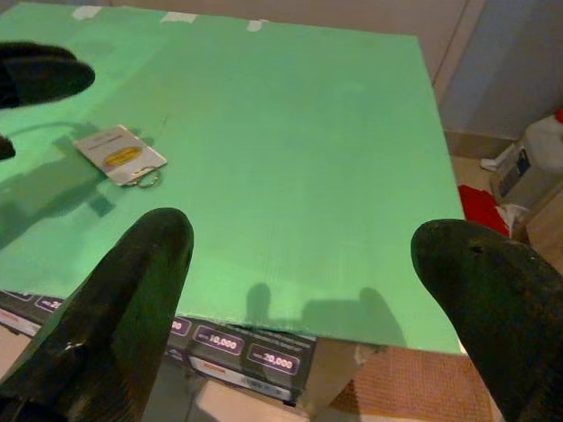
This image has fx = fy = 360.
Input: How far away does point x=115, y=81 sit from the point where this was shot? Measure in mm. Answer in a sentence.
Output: Point x=115, y=81 lies at roughly 425 millimeters from the camera.
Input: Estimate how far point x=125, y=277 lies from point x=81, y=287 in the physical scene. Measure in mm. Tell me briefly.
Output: Straight-line distance, point x=81, y=287 to point x=125, y=277: 10 millimeters.
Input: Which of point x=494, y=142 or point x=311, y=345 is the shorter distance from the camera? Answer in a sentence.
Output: Comparing point x=494, y=142 with point x=311, y=345, the nearer to the camera is point x=311, y=345.
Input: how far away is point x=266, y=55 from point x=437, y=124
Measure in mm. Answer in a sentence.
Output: Point x=266, y=55 lies at a distance from point x=437, y=124 of about 234 millimeters.
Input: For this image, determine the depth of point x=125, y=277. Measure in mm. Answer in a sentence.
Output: In this image, the depth of point x=125, y=277 is roughly 67 millimeters.
